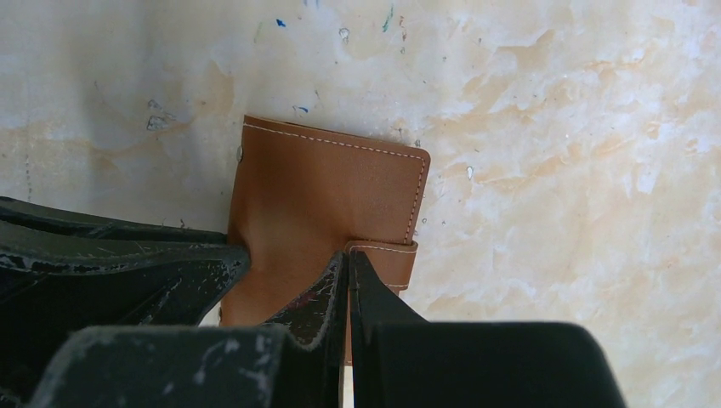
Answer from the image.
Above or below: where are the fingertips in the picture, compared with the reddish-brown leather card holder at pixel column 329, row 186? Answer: below
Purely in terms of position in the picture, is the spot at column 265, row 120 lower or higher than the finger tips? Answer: higher
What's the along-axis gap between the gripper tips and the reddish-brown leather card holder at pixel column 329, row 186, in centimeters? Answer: 2.7
